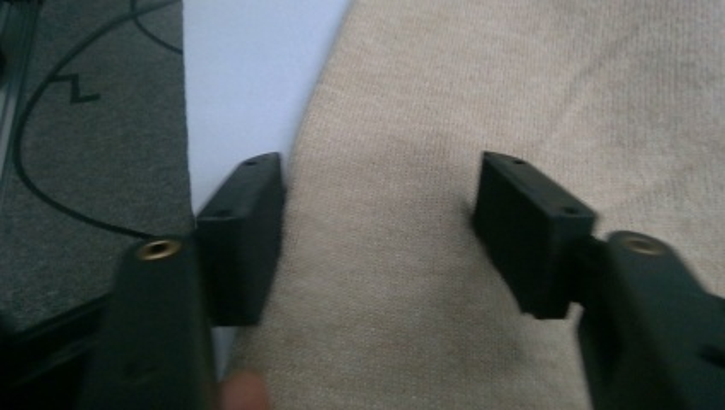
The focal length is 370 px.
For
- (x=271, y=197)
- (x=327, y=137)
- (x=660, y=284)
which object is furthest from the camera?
(x=327, y=137)

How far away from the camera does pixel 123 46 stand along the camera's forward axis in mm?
1119

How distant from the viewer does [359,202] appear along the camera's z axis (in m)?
0.115

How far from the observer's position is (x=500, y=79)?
0.440ft

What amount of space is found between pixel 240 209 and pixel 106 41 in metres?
1.388

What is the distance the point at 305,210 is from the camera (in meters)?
0.114

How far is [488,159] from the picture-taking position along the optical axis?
0.097m

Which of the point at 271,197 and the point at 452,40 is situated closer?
the point at 271,197

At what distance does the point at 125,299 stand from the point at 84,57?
138.1cm

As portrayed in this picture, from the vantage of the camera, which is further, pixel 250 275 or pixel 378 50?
pixel 378 50

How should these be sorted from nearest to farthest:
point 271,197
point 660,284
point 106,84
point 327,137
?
point 660,284 < point 271,197 < point 327,137 < point 106,84

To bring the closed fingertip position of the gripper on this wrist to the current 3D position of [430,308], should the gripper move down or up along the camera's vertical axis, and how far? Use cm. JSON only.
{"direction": "down", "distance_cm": 3.4}

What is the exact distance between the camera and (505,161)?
3.80 inches

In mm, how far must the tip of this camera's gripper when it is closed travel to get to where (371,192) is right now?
9

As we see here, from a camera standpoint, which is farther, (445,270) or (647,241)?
(445,270)

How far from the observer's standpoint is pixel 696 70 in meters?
0.139

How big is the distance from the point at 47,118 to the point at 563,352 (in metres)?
1.320

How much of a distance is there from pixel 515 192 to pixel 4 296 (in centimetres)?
116.2

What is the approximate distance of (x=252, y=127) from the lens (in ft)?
0.411

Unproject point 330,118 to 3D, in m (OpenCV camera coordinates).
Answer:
(-0.011, -0.029, 0.126)

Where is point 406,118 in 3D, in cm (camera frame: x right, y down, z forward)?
(1.5, -3.0, 12.7)

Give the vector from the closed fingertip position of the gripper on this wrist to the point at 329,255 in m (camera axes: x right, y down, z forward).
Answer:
(-0.015, 0.019, 0.001)

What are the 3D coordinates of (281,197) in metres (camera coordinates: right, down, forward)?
(-0.024, -0.002, 0.109)

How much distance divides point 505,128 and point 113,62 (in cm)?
131.0

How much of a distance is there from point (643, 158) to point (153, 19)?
141.8 cm

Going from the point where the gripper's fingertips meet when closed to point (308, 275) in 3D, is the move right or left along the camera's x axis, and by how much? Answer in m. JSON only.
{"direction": "left", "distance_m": 0.020}

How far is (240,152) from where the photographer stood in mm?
121
